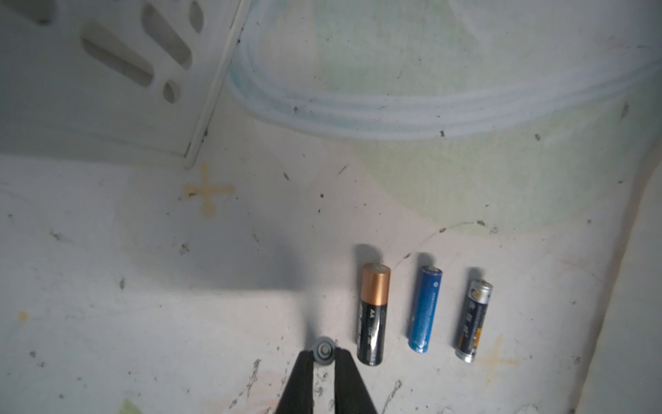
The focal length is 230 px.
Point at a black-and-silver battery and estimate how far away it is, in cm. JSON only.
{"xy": [479, 292], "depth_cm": 12.2}
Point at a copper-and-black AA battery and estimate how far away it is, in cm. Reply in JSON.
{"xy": [375, 278], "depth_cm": 11.2}
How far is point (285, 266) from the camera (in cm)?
12.1
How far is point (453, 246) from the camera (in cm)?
12.5
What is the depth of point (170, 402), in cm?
13.1
